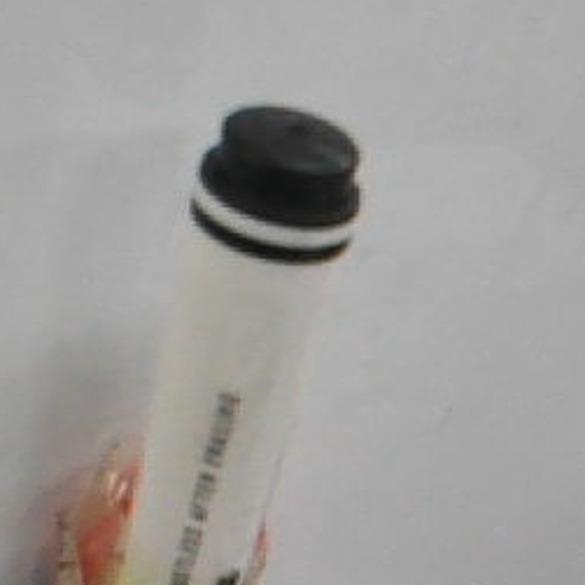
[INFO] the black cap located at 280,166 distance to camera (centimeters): 10.1
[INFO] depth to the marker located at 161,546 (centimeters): 12.8
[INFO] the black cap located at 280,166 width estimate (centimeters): 1.3
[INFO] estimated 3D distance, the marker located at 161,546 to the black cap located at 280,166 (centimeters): 4.7
